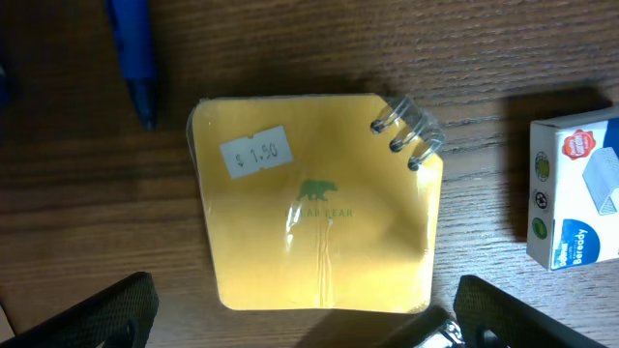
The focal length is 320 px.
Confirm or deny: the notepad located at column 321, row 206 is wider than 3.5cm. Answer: yep
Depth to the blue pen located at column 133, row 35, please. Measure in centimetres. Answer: About 9.9cm from the camera.
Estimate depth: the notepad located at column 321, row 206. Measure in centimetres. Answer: Close to 10.7cm.
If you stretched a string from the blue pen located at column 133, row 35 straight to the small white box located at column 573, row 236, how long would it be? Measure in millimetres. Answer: Around 156mm.
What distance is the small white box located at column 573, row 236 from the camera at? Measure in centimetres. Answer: 10.2cm.
